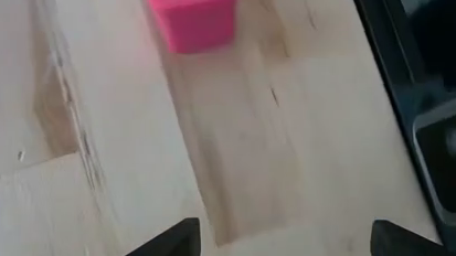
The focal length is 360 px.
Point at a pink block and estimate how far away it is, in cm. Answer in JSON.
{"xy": [192, 1], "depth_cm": 12.4}
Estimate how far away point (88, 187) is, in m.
0.15
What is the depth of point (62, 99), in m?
0.15
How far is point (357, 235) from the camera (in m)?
0.16
